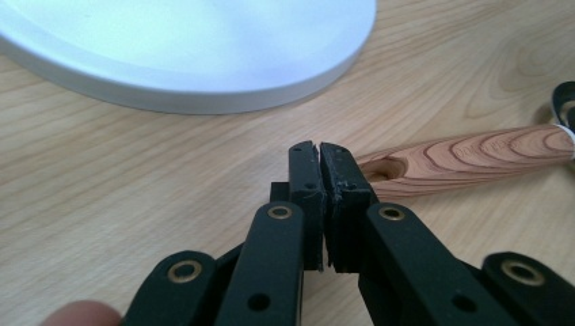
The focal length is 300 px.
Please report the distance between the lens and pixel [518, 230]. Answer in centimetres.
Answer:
12.7
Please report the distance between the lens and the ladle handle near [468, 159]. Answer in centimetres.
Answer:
11.5
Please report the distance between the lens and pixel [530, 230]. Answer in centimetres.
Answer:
12.9
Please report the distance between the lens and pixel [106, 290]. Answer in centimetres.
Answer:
8.3
